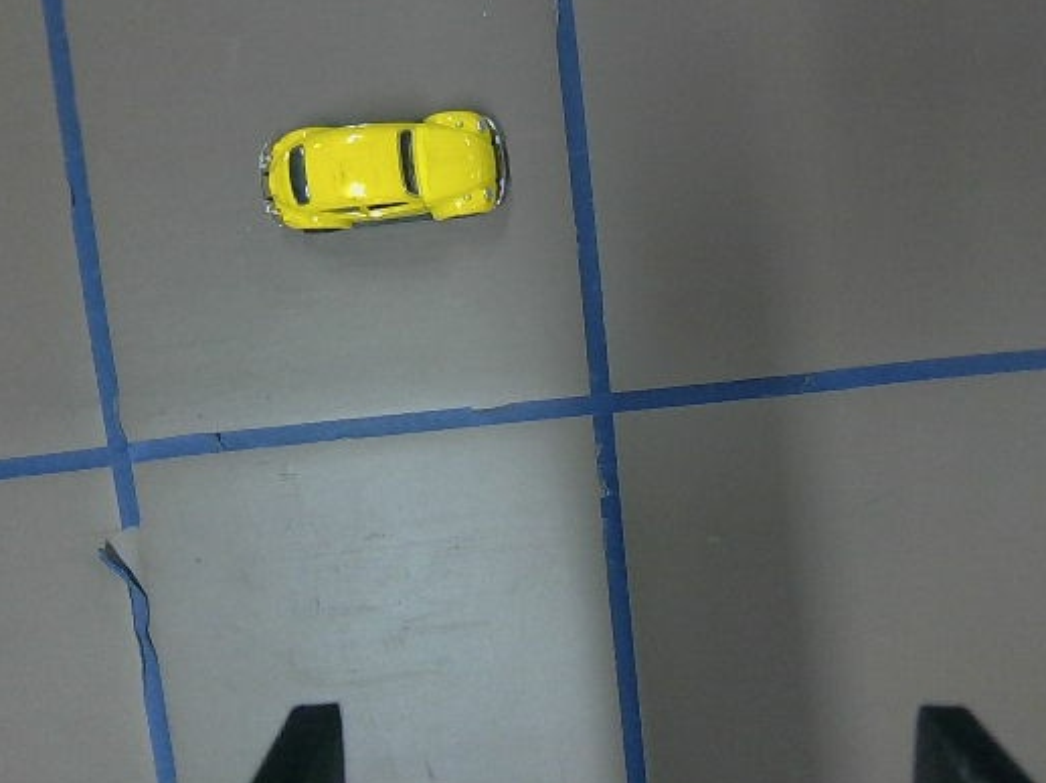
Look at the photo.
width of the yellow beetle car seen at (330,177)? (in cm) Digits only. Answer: 4
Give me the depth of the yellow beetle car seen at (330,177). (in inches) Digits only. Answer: 17
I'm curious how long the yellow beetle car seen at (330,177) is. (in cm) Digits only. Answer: 12
